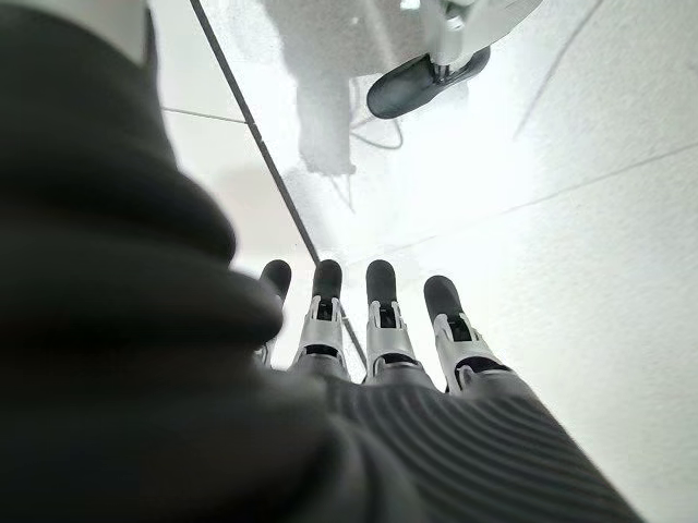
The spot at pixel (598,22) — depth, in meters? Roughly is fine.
Close to 0.42 meters.

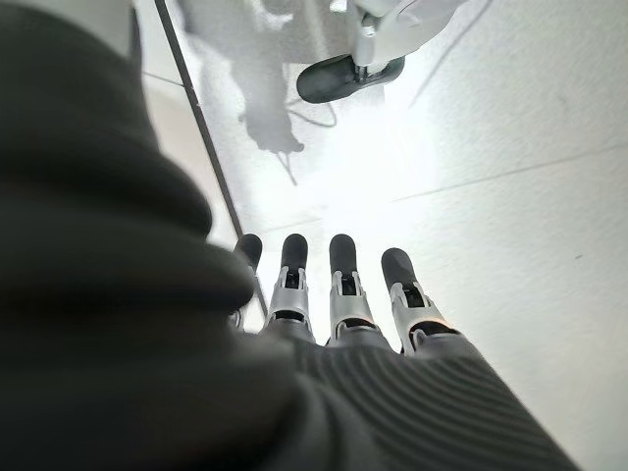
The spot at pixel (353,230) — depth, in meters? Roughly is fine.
Close to 0.62 meters.

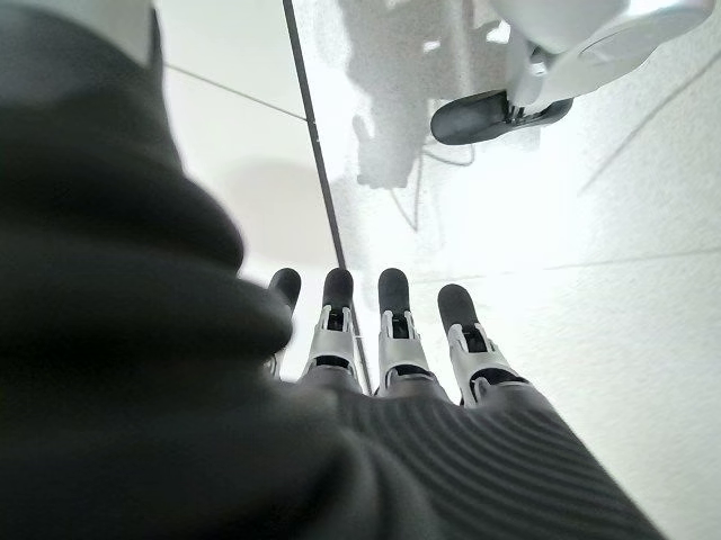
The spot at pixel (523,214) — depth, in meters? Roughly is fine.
Close to 0.53 meters.

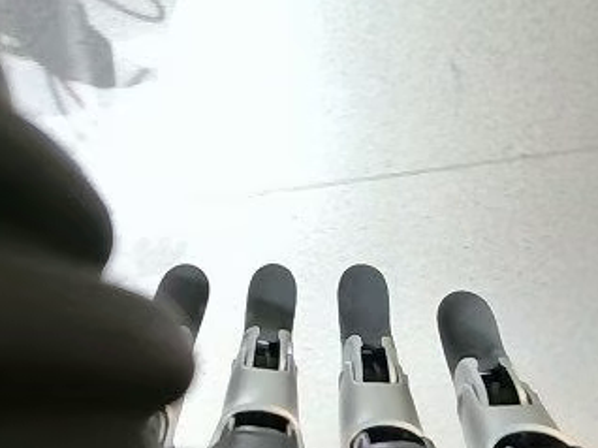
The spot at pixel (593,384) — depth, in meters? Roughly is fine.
Close to 0.68 meters.

